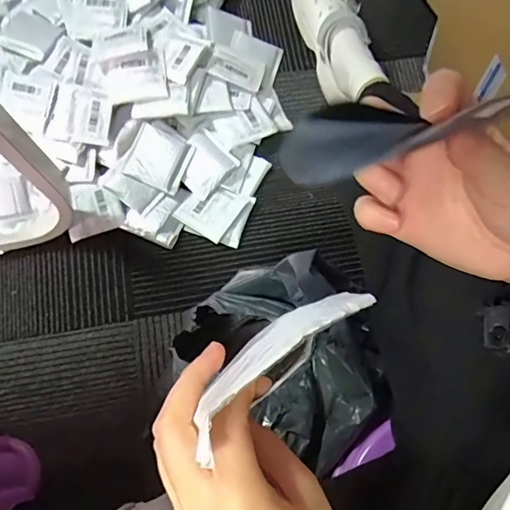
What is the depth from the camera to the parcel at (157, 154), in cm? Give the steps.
Opposite edges: (121, 159), (179, 185)
Physical span parallel to the image plane ≈ 12.2 cm
Span in pixels = √((179 − 121)² + (185 − 159)²) = 64 px
Focal length ≈ 470 px
Depth = focal length × physical span / span in pixels = 470 × 12.2 / 64 = 89.6 cm
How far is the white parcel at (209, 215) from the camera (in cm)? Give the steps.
Opposite edges: (173, 215), (254, 199)
Physical span parallel to the image plane ≈ 16.0 cm
Span in pixels = √((254 − 173)² + (215 − 199)²) = 83 px
Depth = focal length × physical span / span in pixels = 470 × 16.0 / 83 = 90.6 cm
